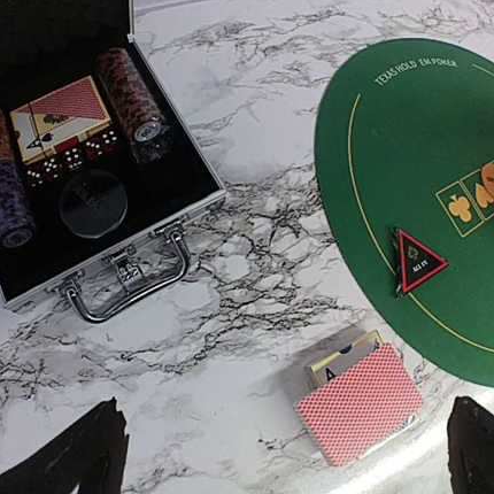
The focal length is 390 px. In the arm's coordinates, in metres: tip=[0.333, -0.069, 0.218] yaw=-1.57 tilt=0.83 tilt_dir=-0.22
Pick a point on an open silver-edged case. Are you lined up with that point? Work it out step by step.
Open silver-edged case: pixel (114, 270)
Where the gripper would land if lowered vertically: (226, 391)
Error right in the image ≈ -0.097 m
Error up in the image ≈ 0.094 m
Image right, in the arm's axes = (cos(yaw), sin(yaw)) = (cos(-1.57), sin(-1.57)) = (0.001, -1.000)
Image up, in the arm's axes = (-sin(yaw), cos(yaw)) = (1.000, 0.001)
Move = error right * image right + error up * image up = -0.097 * (0.001, -1.000) + 0.094 * (1.000, 0.001) = (0.094, 0.097) m
New position = tip + move = (0.333, -0.069) + (0.094, 0.097) = (0.427, 0.028) m
Length of the move = sqrt(0.094^2 + 0.097^2) = 0.135 m
Lined up (within 0.02 m)? 0.135 >= 0.02, so no
